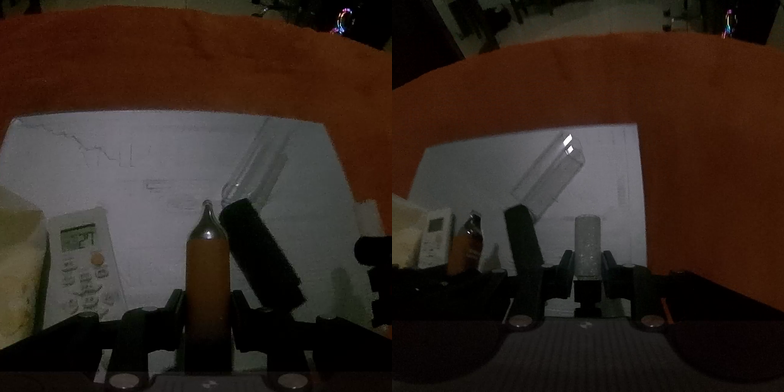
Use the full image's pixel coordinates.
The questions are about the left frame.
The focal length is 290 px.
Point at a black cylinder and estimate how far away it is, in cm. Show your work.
Location: (259, 254)
Edges: (227, 205), (292, 310)
Size in pixels = √((292 − 227)² + (310 − 205)²) = 123 px
True size ≈ 9.1 cm
Distance from the camera = focal length × true size ÷ size in pixels = 290 × 9.1 ÷ 123 = 21.5 cm
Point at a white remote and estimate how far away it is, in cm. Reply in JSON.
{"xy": [84, 258], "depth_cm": 18.3}
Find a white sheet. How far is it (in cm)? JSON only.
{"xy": [150, 163], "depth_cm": 24.0}
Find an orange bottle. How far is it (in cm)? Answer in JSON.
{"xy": [207, 270], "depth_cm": 13.2}
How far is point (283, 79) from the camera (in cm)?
37.7
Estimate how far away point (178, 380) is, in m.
0.06
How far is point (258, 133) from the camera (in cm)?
27.7
